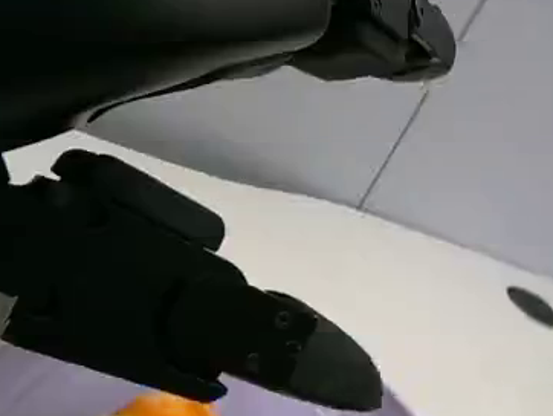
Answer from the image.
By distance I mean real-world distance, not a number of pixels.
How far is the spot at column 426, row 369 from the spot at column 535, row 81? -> approximately 24.0 cm
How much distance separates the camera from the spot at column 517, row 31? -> approximately 41.5 cm
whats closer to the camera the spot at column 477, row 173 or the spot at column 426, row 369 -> the spot at column 426, row 369
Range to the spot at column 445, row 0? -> approximately 40.6 cm
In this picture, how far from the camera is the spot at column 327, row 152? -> approximately 45.3 cm
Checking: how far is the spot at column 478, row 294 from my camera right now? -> approximately 43.2 cm
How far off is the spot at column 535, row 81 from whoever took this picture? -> approximately 43.3 cm
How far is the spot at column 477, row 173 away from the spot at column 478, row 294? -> approximately 9.9 cm
